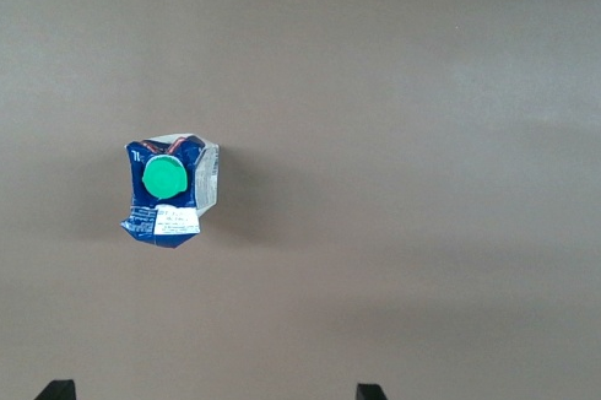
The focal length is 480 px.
Operator: Would you say the green cap is wider than 0.6 inches? True or false?
Robot: True.
